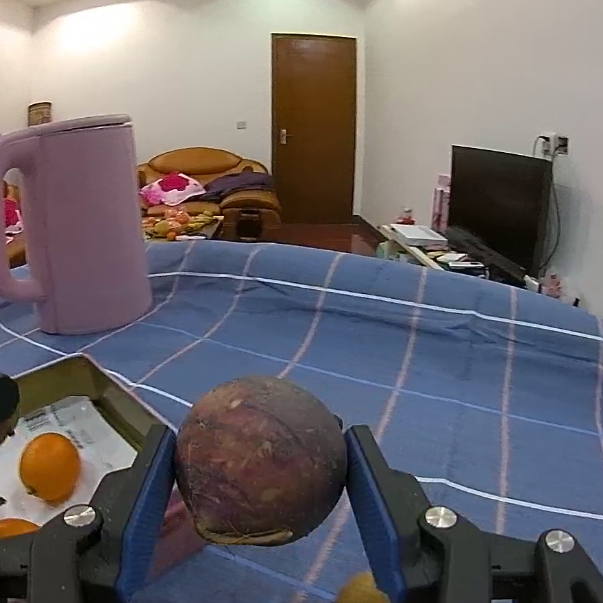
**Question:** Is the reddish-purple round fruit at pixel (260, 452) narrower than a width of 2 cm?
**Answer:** No

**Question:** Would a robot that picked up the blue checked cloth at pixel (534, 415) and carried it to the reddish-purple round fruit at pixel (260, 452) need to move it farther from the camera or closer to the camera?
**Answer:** Closer

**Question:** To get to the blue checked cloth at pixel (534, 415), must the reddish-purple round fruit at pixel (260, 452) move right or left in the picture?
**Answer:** Right

